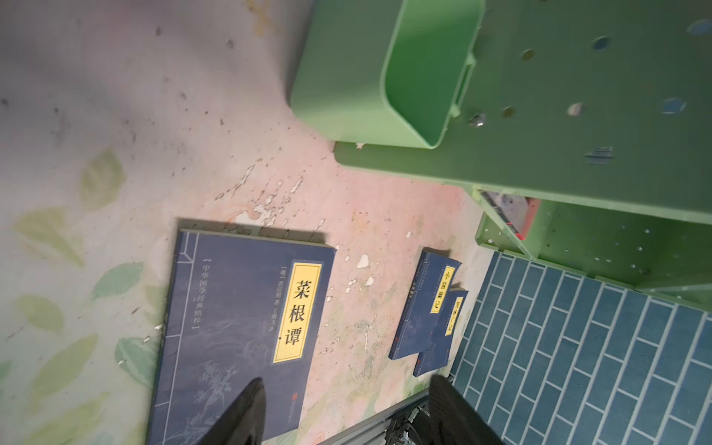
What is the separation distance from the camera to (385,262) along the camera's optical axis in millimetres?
348

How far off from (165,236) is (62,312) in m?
0.06

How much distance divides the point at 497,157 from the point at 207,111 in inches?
6.93

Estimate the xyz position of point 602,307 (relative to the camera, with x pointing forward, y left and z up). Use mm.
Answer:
(648, -665, -154)

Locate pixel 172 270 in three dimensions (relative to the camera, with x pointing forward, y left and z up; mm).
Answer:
(162, 112, -16)

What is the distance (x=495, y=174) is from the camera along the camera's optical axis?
0.465ft

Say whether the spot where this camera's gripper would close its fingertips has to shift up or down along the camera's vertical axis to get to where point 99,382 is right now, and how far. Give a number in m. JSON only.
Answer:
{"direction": "down", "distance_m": 0.028}

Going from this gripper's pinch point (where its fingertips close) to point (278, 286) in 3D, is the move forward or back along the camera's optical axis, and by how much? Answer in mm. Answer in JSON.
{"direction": "forward", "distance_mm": 121}

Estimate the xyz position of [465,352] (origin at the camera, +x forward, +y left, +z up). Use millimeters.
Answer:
(824, -392, -337)

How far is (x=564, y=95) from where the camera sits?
0.417ft

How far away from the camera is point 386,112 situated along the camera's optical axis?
12.4 centimetres

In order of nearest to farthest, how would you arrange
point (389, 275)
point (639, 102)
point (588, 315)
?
point (639, 102) → point (389, 275) → point (588, 315)

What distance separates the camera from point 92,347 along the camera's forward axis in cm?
14.5

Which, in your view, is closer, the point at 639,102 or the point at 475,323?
the point at 639,102

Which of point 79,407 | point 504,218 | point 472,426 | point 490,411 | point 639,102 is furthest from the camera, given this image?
point 490,411

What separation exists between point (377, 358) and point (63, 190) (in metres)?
0.40

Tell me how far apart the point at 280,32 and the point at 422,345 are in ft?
1.65

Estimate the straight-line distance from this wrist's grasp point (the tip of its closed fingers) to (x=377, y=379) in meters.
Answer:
0.37

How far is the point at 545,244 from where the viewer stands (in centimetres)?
51.6

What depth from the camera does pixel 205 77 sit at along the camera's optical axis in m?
0.15

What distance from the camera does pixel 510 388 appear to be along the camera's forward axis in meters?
0.73

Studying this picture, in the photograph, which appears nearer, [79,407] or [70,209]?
[70,209]

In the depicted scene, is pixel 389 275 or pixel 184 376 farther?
pixel 389 275

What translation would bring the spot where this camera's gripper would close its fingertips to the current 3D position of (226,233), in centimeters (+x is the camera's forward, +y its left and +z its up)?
(8.5, 8.5, 5.8)

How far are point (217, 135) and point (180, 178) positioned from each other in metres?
0.04

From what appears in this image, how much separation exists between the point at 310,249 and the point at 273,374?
0.12 meters

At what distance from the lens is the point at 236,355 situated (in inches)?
8.07
